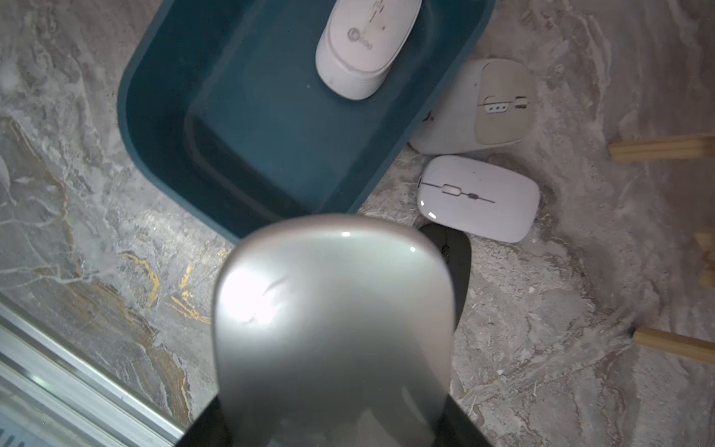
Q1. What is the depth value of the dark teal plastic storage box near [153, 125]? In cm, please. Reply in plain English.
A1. Around 18.9 centimetres.

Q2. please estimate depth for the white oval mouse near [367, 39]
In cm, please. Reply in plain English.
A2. It's roughly 20.9 centimetres from the lens.

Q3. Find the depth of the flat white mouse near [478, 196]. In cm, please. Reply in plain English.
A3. I'd estimate 24.9 centimetres.

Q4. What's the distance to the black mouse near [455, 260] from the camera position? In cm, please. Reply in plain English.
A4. It's 25.8 centimetres away.

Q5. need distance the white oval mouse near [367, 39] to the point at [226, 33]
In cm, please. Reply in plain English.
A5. That's roughly 11.2 centimetres.

